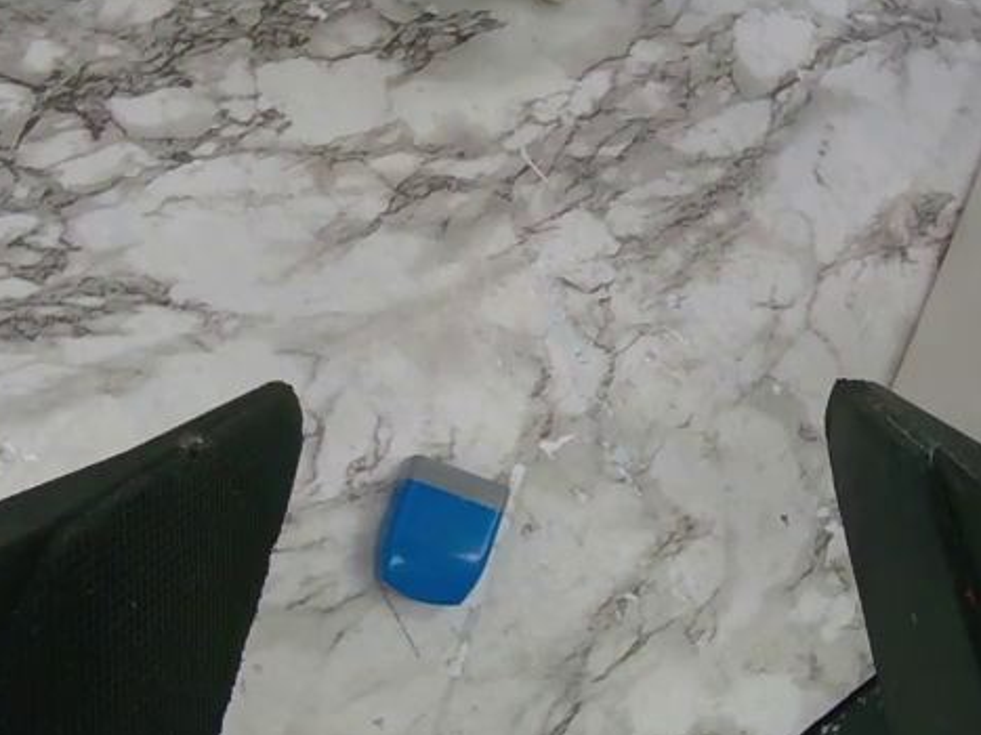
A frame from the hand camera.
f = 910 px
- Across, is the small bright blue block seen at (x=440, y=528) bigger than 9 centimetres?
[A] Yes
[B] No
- [B]
